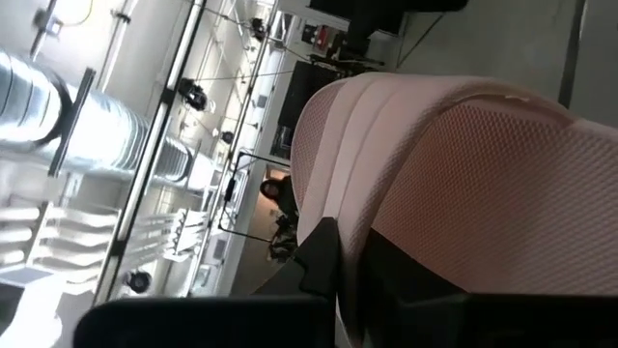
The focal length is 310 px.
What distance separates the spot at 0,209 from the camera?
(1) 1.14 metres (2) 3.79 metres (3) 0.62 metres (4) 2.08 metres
(4) 2.08 metres
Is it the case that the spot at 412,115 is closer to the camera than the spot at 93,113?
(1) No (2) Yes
(2) Yes
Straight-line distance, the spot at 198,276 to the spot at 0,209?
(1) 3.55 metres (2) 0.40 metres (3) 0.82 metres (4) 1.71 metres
(1) 3.55 metres
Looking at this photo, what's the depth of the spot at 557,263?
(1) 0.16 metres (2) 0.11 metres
(2) 0.11 metres
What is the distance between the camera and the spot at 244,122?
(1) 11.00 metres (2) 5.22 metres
(2) 5.22 metres
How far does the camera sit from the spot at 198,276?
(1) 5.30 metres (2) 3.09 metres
(1) 5.30 metres
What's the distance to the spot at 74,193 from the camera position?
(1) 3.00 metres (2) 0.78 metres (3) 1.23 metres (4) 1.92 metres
(1) 3.00 metres
